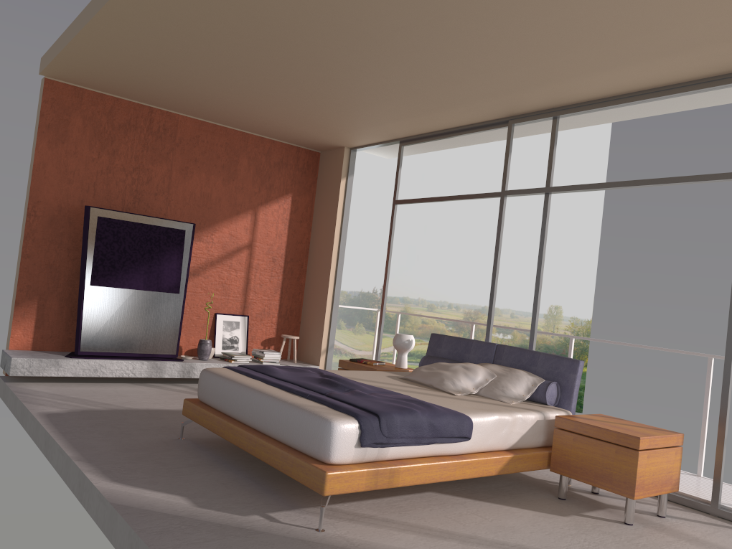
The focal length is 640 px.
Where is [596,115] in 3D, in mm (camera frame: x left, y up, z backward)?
(-2144, 1485, -5932)

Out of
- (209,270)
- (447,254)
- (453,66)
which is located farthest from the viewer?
(447,254)

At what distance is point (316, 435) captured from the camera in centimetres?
350

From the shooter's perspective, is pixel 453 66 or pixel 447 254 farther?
pixel 447 254

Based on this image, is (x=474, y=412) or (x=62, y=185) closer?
(x=474, y=412)

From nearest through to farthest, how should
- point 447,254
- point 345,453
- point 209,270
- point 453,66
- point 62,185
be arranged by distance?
point 345,453, point 453,66, point 62,185, point 209,270, point 447,254

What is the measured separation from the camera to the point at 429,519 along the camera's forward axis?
3.69 metres

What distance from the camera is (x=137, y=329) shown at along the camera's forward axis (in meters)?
6.92

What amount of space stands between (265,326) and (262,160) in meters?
2.18

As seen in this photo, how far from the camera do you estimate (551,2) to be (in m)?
3.90

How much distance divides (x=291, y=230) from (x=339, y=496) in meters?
5.12

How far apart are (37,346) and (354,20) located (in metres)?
4.84

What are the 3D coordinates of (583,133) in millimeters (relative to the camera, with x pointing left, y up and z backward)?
(-8580, 5587, -25152)

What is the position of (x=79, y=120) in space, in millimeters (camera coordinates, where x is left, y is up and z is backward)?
(3114, 1676, -6914)

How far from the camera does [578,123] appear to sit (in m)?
6.23

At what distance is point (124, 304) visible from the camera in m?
6.84

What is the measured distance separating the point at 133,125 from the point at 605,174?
21.6 m

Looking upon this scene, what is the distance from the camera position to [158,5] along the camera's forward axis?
4597 millimetres

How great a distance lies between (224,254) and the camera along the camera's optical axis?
8.01 meters

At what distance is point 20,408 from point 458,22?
4.76 m

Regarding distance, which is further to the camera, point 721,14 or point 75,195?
point 75,195

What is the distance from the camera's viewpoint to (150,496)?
3544 millimetres

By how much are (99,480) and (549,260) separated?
75.8ft
